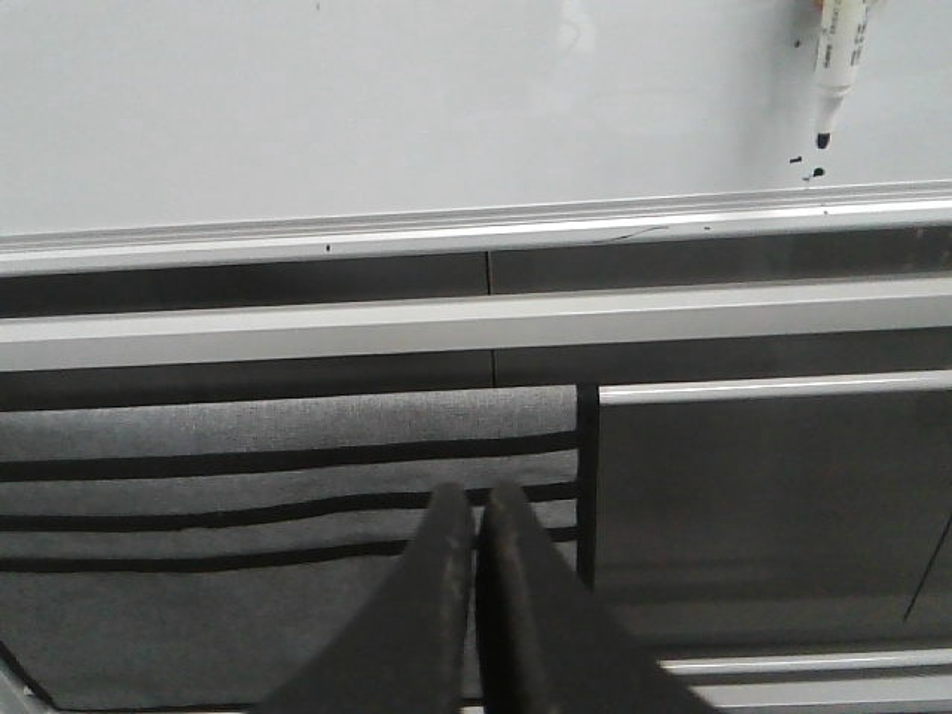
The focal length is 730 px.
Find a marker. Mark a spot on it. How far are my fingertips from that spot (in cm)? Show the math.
Where the fingertips would meet: at (473, 535), depth ≈ 11.6 cm
Marker: at (844, 23), depth ≈ 25.3 cm
Forward = object depth - fingertip depth = 25.3 - 11.6 = 13.7 cm
Right of the fingertips ≈ 12.6 cm
Down from the fingertips ≈ -13.7 cm
Total distance = √(forward² + right² + down²) = √(13.7² + 12.6² + (-13.7)²) = 23.1 cm
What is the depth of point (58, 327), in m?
0.355
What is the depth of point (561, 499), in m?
0.430
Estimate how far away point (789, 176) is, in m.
0.312
